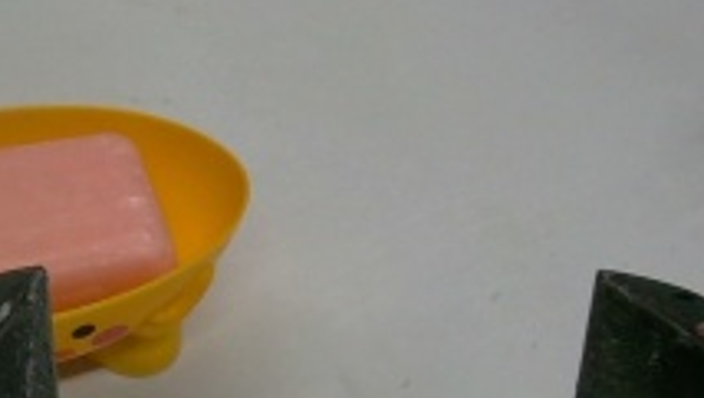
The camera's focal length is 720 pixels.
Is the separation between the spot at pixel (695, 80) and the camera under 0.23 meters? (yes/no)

no

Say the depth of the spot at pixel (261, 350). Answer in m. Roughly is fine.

Close to 0.22 meters.

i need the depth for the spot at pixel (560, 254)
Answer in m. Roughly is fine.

0.29 meters, roughly.

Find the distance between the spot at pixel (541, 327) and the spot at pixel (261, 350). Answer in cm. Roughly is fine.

About 10 centimeters apart.

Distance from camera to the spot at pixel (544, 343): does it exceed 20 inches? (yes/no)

no

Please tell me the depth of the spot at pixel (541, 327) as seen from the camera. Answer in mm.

It's 261 millimeters away.

